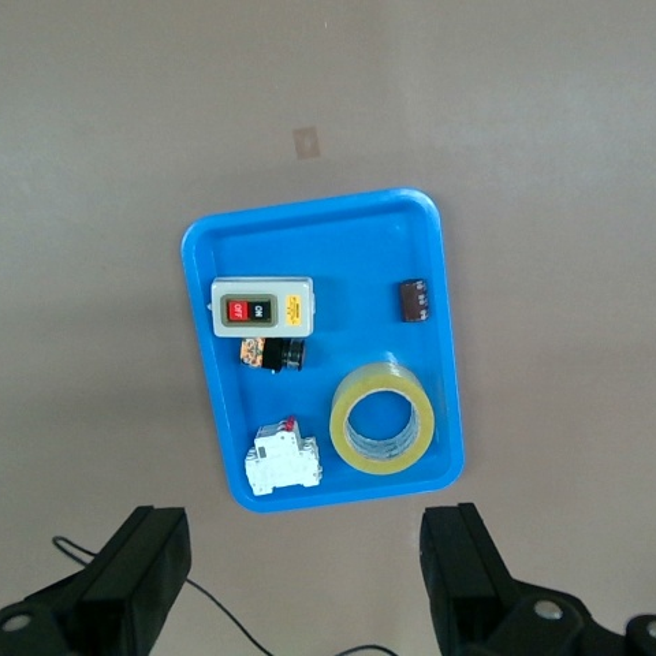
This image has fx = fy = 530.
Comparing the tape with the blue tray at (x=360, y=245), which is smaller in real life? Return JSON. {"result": "tape"}
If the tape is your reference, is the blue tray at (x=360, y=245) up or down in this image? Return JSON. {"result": "up"}
